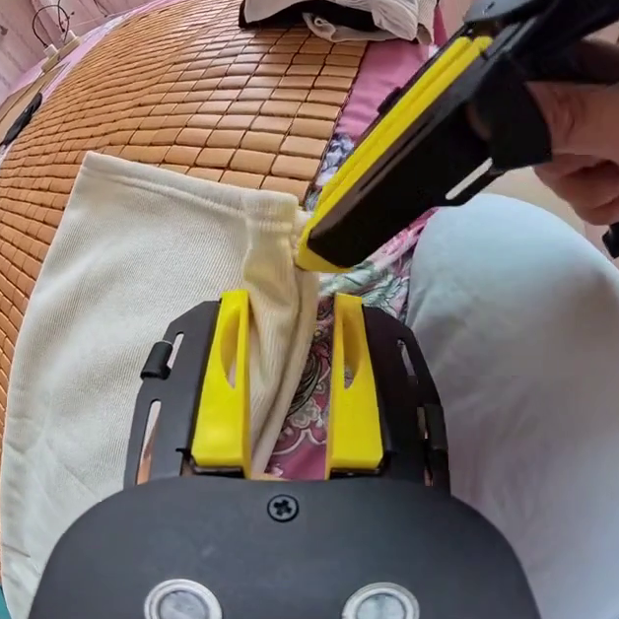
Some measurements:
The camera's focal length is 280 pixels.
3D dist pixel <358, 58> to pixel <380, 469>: 42.4 centimeters
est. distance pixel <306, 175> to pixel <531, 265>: 20.2 centimeters
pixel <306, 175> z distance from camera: 24.1 centimeters
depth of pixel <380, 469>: 6.4 centimeters
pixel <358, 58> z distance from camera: 27.0 centimeters
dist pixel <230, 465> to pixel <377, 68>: 41.9 centimeters
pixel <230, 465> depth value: 6.2 centimeters
